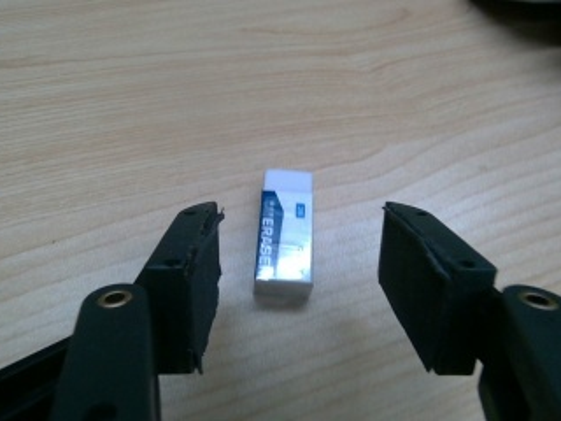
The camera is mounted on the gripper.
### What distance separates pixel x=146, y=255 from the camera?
123 mm

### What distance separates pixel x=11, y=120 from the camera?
151 mm

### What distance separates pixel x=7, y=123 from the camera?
149 mm

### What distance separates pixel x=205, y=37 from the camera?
192 mm

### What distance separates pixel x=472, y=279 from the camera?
70 mm

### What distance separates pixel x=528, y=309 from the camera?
64 mm

